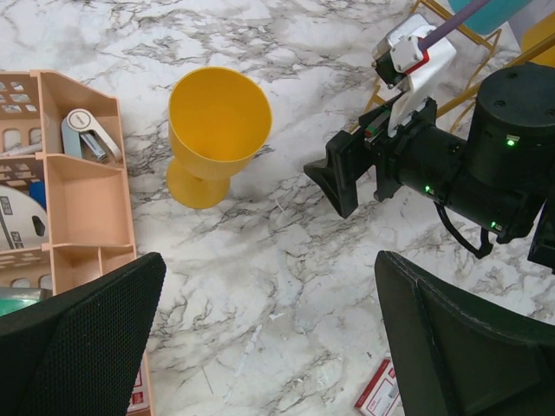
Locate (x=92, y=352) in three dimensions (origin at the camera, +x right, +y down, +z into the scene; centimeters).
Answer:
(-4.6, 3.6, 9.4)

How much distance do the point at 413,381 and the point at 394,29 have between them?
24.1 centimetres

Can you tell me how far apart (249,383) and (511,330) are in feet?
1.27

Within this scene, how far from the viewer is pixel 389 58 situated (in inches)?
10.28

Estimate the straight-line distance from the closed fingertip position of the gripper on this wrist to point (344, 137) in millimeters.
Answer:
181

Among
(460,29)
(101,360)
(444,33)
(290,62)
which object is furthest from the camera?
(460,29)

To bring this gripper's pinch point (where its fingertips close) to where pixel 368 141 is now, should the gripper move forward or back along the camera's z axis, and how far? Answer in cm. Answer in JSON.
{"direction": "forward", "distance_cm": 15.2}

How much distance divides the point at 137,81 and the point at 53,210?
0.21 meters

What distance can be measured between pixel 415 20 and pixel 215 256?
306 mm

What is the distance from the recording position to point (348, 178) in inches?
13.05

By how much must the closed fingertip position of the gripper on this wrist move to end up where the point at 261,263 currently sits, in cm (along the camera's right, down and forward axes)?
(-1.5, 4.6, 29.9)

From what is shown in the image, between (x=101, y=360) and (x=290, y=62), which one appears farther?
(x=290, y=62)

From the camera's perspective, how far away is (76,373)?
0.09 metres

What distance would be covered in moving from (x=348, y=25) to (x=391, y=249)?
35.6 centimetres

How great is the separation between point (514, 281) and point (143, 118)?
57.1 centimetres

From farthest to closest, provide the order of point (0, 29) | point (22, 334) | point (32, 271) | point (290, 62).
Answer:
point (290, 62) → point (0, 29) → point (32, 271) → point (22, 334)

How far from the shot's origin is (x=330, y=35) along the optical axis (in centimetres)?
57.3

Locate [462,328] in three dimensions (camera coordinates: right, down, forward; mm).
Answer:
(39, 25, 77)

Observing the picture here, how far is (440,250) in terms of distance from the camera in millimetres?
528

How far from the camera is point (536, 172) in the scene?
23.4 centimetres

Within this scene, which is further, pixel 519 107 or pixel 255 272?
pixel 255 272

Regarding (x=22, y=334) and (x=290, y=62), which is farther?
(x=290, y=62)

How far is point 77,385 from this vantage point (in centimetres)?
8.7

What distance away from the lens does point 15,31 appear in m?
0.44

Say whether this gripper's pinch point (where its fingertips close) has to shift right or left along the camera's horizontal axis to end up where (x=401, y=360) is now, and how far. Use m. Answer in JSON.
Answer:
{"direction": "right", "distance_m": 0.043}

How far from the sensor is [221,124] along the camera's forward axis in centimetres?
36.0

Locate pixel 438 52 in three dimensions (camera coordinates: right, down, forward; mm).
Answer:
(114, -110, 262)
